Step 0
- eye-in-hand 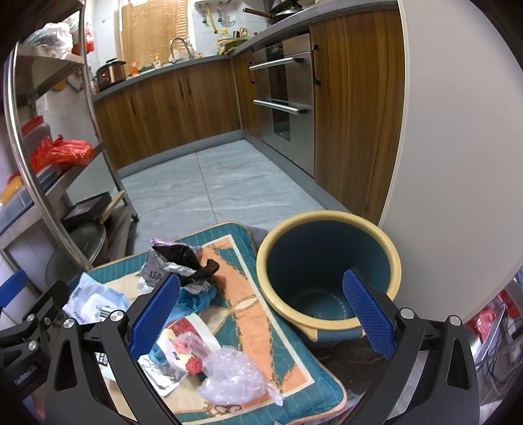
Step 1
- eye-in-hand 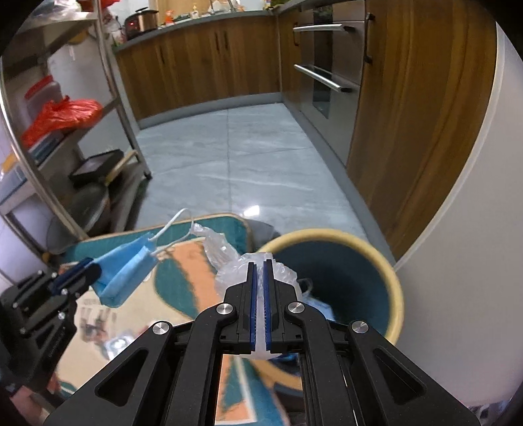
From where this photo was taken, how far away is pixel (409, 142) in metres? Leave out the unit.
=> 0.338
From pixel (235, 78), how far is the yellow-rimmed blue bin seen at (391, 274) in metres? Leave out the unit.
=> 1.528
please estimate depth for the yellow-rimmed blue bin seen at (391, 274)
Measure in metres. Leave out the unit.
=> 0.269
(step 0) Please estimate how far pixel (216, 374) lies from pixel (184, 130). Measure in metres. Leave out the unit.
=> 1.639
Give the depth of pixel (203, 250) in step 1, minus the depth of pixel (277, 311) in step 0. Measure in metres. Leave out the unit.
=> 0.093
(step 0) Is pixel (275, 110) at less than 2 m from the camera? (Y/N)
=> Y
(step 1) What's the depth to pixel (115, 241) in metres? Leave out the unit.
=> 0.388
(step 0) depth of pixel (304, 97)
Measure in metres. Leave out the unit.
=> 0.654
